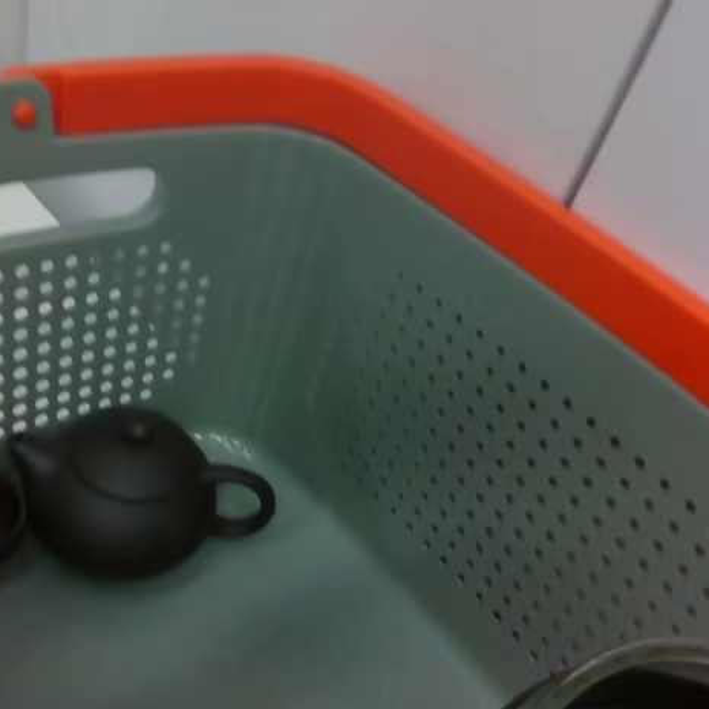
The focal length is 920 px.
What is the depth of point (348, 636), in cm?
39.2
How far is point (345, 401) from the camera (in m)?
0.404
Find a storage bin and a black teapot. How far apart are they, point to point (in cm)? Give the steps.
Storage bin: pixel (470, 394), depth ≈ 34.6 cm
Black teapot: pixel (120, 489), depth ≈ 36.4 cm
Offset across the image ≈ 13.8 cm
Depth offset = 36.4 - 34.6 = 1.8 cm
Distance = sqrt(offset across the image^2 + depth offset^2) = sqrt(13.8^2 + 1.8^2) = 13.9 cm
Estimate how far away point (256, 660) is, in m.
0.375
